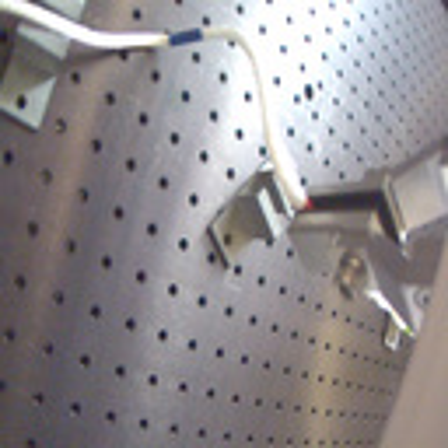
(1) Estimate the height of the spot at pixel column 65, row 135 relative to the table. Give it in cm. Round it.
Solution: Approximately 0 centimeters
